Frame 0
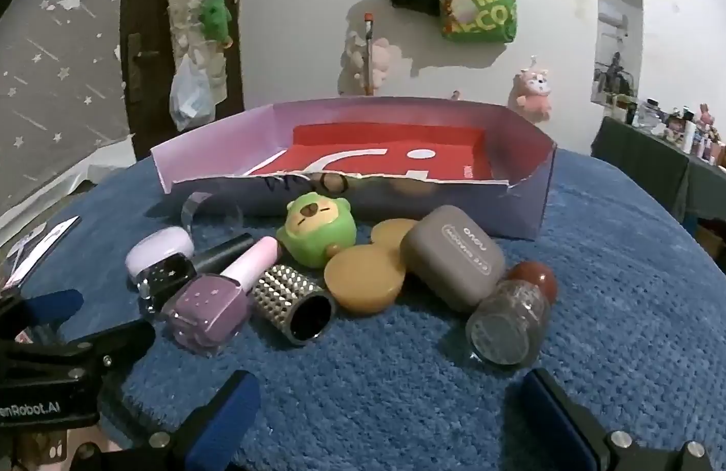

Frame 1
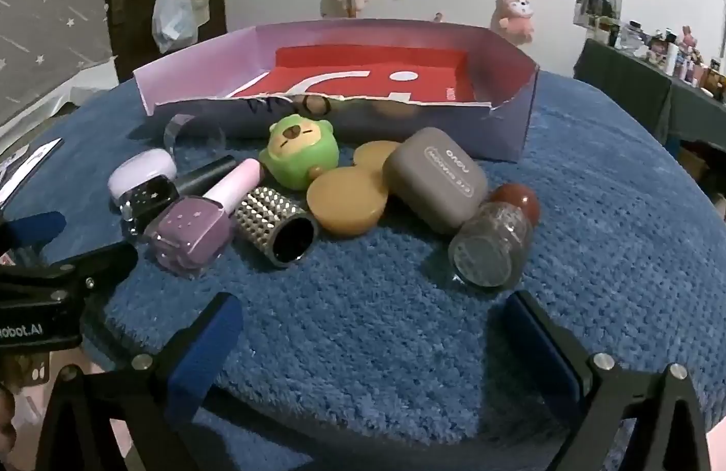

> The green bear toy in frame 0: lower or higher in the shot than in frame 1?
lower
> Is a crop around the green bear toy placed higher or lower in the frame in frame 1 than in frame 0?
higher
